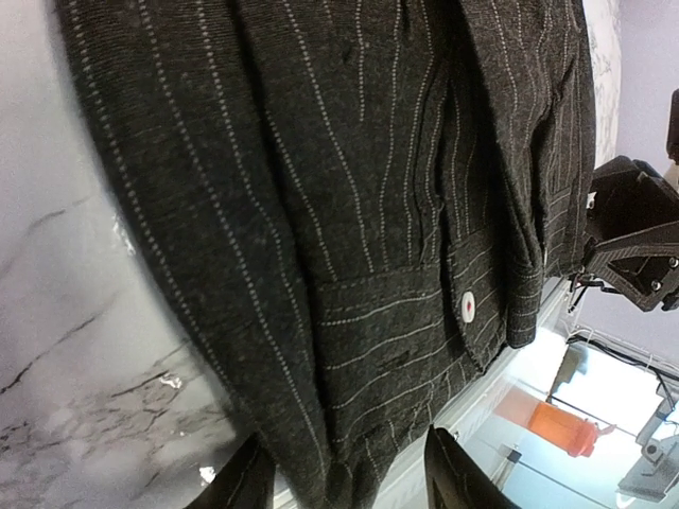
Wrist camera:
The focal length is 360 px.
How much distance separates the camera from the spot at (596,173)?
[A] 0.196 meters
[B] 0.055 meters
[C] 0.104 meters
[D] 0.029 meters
[A]
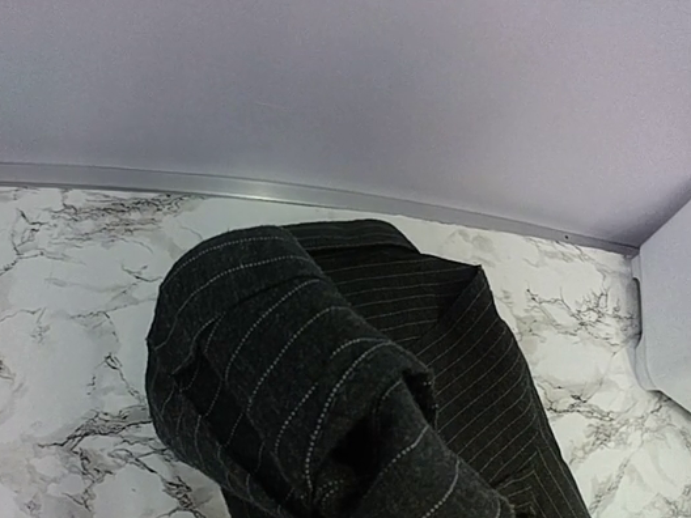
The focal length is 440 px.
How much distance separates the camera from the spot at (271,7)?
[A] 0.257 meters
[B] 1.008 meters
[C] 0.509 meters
[A]
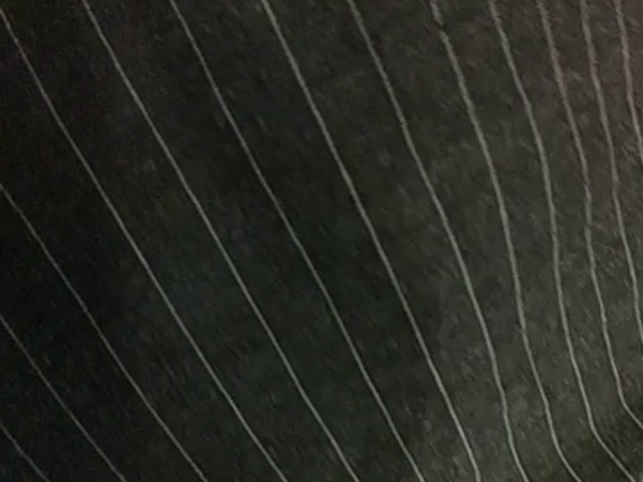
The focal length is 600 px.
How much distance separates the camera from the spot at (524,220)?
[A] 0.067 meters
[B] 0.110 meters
[B]
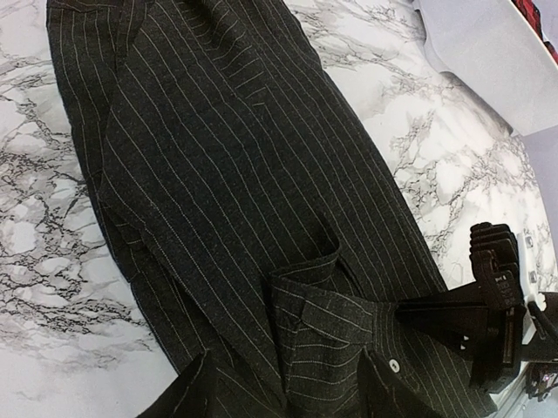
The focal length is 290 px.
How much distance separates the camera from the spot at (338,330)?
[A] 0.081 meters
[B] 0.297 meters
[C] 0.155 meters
[C]
